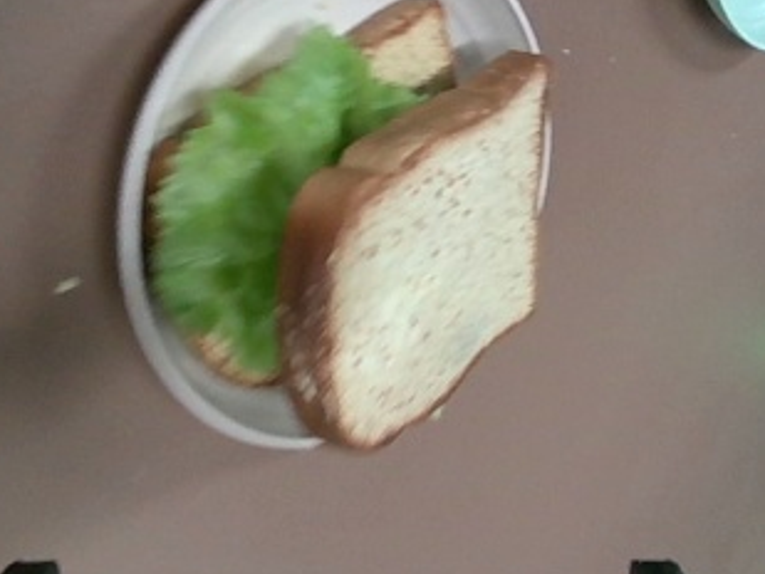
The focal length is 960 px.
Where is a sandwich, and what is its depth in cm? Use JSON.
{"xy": [342, 214], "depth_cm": 29.1}
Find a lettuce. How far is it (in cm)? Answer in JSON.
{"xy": [238, 171], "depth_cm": 31.4}
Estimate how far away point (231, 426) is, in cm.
34.6
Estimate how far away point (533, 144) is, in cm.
36.8
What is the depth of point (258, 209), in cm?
31.7
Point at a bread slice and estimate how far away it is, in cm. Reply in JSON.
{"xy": [409, 256], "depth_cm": 31.9}
